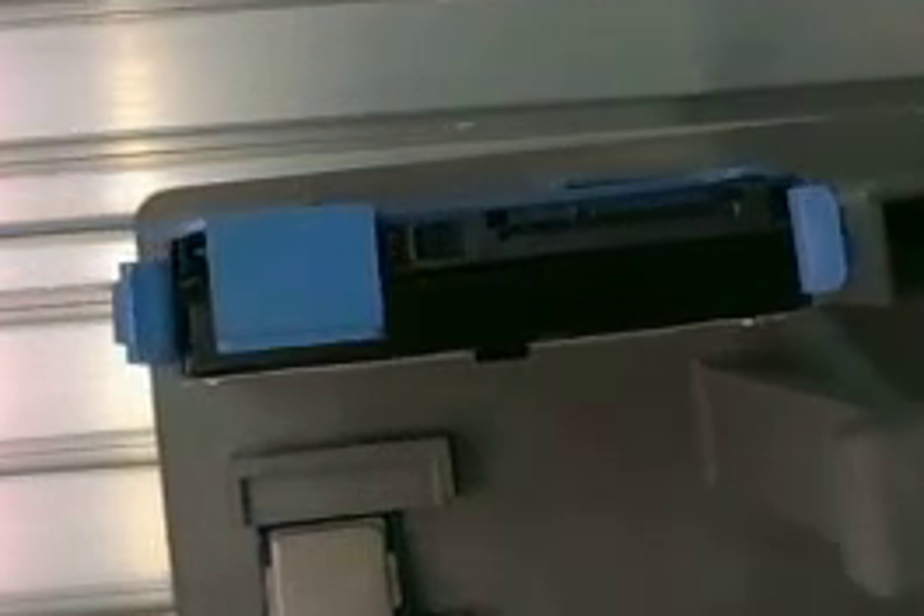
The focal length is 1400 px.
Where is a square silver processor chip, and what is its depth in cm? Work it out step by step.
Location: (334, 589)
Endpoints: (267, 596), (392, 582)
Apparent size = sqrt((392 - 267)^2 + (596 - 582)^2) = 126 px
Actual size: about 3.2 cm
Depth = focal length * actual size / apparent size = 1400 * 3.2 / 126 = 35.6 cm
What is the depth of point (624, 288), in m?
0.22
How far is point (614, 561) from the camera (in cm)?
36.5
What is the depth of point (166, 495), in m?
0.36
